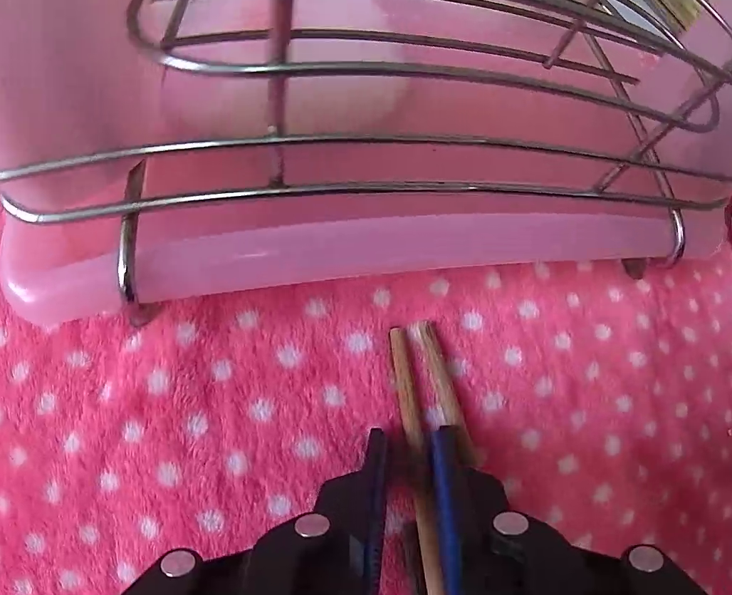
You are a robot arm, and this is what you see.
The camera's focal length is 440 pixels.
Could you work out the distance between the surface at (530, 417) and the surface at (511, 282)? -> approx. 4.8cm
So which is further, the surface at (530, 417) or the translucent pink plastic drip tray at pixel (274, 270)? -> the surface at (530, 417)
Looking at this photo, what's the depth of the surface at (442, 195)? -> approx. 11.3cm
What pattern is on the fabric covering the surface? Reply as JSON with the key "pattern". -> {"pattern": "polka dots"}
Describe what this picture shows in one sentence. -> A black gripper is positioned around thin wooden sticks lying on a pink fabric with white dots, in front of a metal wire rack with a pink plastic tray.
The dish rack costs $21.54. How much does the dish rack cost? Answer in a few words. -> $21.54
How much is the distance from the fluffy pink blanket at pixel (132, 420) to the translucent pink plastic drip tray at pixel (274, 270)? -> approx. 6.2cm
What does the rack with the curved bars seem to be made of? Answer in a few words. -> Shiny metal wire
